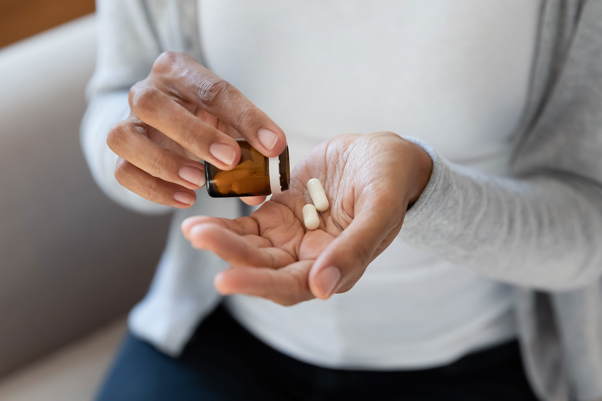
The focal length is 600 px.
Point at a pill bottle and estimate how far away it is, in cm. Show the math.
Position in the image: (249, 175)
Endpoints: (206, 182), (289, 167)
Size in pixels = sqrt((289 - 206)^2 + (182 - 167)^2) = 84 px
Real size: about 4.8 cm
Depth = focal length * real size / size in pixels = 600 * 4.8 / 84 = 34.3 cm
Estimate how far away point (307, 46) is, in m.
0.440
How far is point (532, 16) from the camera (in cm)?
43.4
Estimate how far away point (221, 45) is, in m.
0.449
